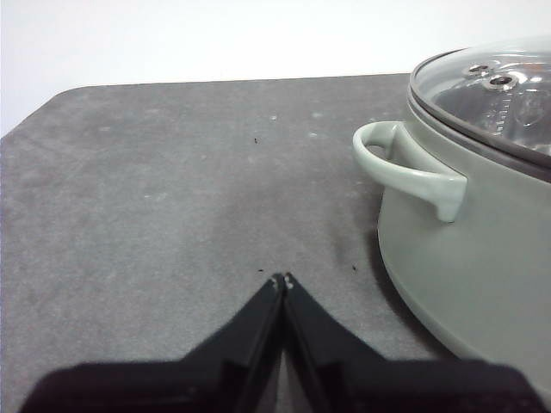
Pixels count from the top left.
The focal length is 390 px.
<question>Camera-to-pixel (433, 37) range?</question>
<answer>~29.4 inches</answer>
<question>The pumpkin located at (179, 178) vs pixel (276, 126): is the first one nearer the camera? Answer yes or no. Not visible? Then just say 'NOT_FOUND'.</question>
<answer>NOT_FOUND</answer>
